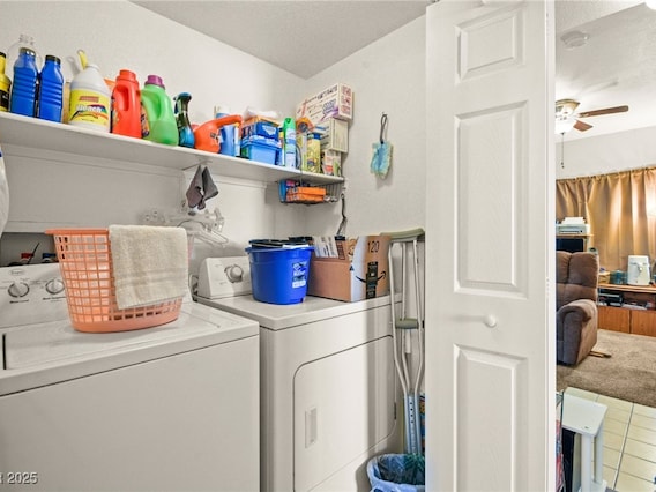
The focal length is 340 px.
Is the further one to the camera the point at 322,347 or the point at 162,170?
the point at 162,170

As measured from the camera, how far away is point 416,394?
169 centimetres

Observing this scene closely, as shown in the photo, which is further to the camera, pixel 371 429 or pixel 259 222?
pixel 259 222

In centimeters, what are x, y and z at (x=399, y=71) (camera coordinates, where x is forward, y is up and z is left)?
(191, 98, -40)

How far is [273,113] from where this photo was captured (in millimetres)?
1915

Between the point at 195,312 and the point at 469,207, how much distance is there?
45.9 inches

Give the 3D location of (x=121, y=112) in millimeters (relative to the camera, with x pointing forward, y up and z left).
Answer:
(1455, 549, 844)

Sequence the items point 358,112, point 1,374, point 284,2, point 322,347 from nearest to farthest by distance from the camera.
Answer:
point 1,374 → point 322,347 → point 284,2 → point 358,112

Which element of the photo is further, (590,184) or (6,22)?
(590,184)

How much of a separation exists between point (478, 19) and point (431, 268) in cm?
99

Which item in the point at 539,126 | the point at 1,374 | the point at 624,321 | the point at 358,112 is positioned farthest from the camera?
the point at 624,321

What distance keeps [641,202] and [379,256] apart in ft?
16.8

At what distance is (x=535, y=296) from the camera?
1.18 m

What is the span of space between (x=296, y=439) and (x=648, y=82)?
421 centimetres

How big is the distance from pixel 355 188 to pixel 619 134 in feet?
16.4

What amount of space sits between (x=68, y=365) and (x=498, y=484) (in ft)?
4.82

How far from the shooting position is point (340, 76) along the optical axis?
2.24 m

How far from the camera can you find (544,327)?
116cm

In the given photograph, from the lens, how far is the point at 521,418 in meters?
1.22

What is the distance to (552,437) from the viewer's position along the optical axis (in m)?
1.20

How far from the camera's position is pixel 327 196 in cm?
223

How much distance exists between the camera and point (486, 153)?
4.22 ft

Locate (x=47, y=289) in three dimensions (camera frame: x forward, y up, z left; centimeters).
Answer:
(131, -16, 103)
